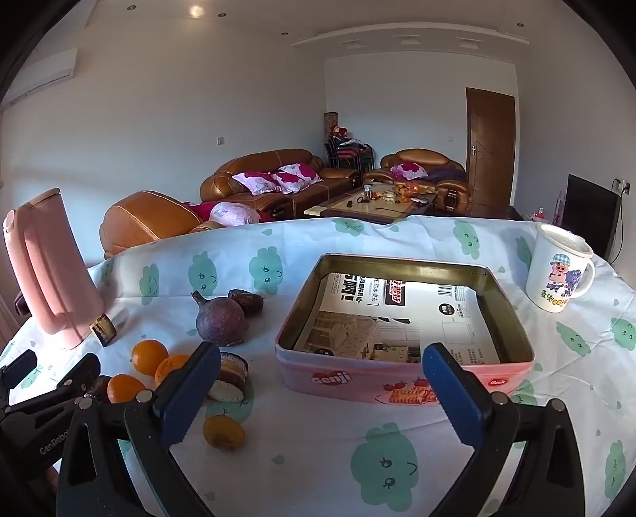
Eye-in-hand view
[request] Can you tell how far the spot at pixel <173, 95> is from the camera? Answer in metres. Answer in JSON.
[reply] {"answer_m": 1.64}
[request] Any idea how far the spot at pixel <123, 288> is from the spot at pixel <272, 91>? Answer in metres. Answer in JSON.
[reply] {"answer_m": 3.65}
[request] what's the real distance the spot at pixel <403, 241> to the spot at pixel <439, 187>
Answer in metres. Answer in JSON.
[reply] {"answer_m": 3.13}
[request] Compute the depth of the spot at pixel <512, 150> in camera coordinates. Answer in metres. Answer in JSON.
[reply] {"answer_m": 2.77}
[request] From the camera's point of view, which is nearer: the spot at pixel <403, 241> or the spot at pixel <521, 218>? Answer in JSON.
[reply] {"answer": "spot at pixel <403, 241>"}
[request] From the camera's point of view, is the spot at pixel <272, 91> or the spot at pixel <123, 288> farther away? Answer in JSON.
[reply] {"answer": "spot at pixel <272, 91>"}
[request] Camera distance of the spot at pixel <439, 187>? Answer in metres. Answer in JSON.
[reply] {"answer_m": 2.83}
